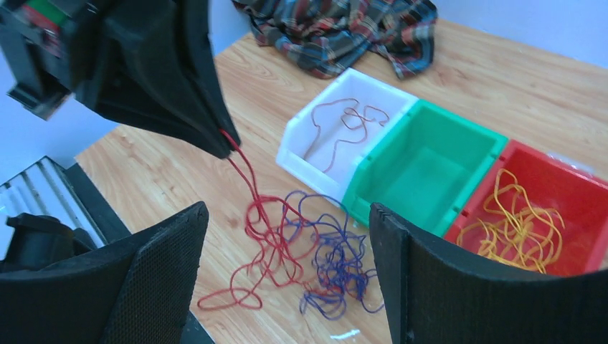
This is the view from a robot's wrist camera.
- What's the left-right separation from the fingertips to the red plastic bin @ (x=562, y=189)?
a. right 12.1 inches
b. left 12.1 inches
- a. right 12.1 inches
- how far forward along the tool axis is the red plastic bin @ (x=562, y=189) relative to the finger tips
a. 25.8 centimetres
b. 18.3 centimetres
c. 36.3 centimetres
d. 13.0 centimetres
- d. 13.0 centimetres
